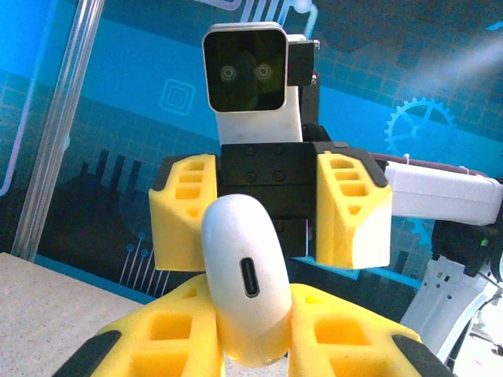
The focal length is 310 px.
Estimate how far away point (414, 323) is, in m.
0.396
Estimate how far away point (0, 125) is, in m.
0.610
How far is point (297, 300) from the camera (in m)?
0.076
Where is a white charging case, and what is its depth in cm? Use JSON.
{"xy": [245, 283], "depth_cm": 7.0}
